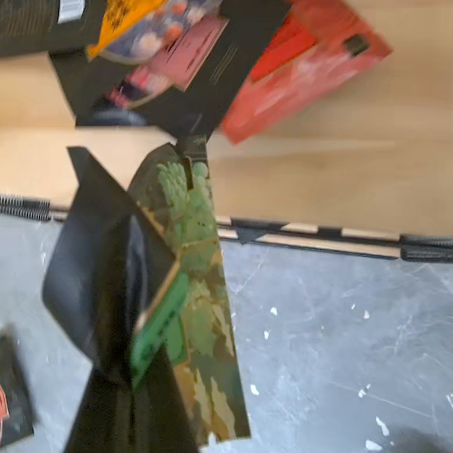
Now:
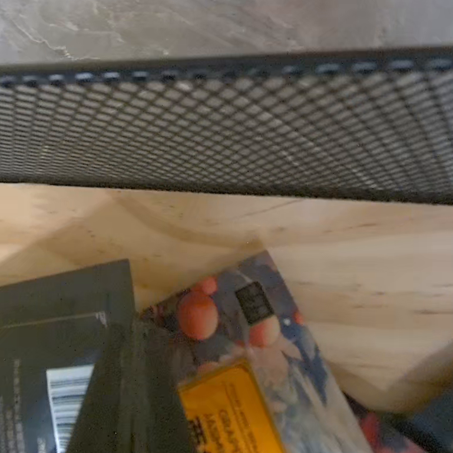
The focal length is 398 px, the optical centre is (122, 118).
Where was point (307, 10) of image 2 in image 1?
out of view
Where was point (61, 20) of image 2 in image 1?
out of view
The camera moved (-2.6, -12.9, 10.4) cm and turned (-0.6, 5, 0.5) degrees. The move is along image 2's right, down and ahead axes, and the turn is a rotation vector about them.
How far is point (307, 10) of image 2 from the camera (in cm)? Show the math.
Same point in image 1: out of view, so can't triangulate
Depth by eye ≈ 31.8 cm
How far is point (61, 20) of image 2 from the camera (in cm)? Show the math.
Same point in image 1: out of view, so can't triangulate
Depth by eye ≈ 36.2 cm
